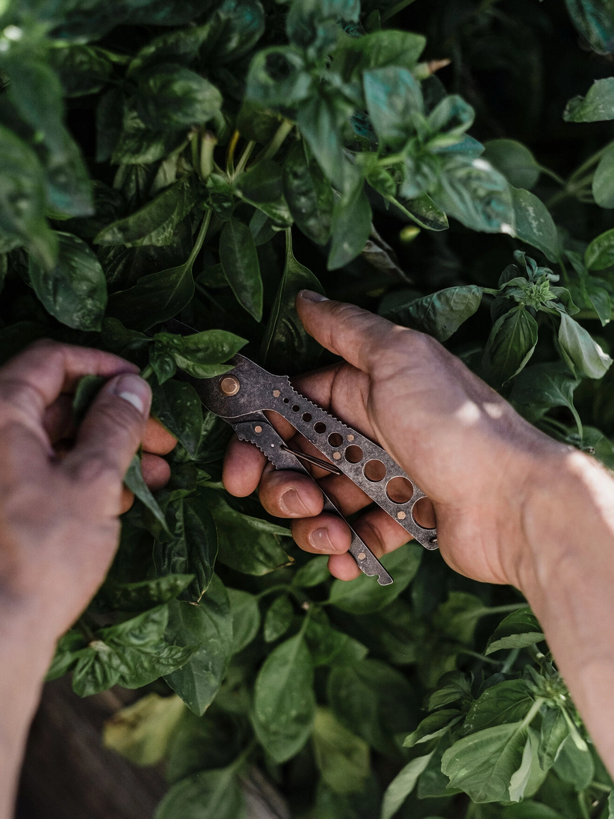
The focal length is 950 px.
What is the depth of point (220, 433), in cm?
43.9
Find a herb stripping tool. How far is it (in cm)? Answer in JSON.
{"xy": [322, 433], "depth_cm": 44.0}
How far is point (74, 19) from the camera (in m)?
0.309
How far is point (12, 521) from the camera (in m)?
0.325
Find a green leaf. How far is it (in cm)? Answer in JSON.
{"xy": [288, 323], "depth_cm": 43.8}
